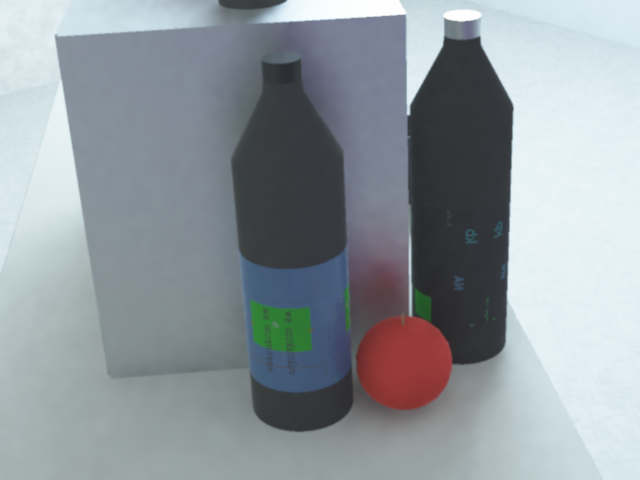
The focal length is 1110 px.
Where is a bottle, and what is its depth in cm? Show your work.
Position in the image: (461, 194)
Endpoints: (461, 10), (461, 364)
Apparent span = 364 - 10 = 354 px
True span ≈ 31.6 cm
Depth = focal length · true span / apparent span = 1110 · 31.6 / 354 = 99.1 cm
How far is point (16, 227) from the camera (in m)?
1.315
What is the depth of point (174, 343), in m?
1.006
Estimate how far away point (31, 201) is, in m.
1.381
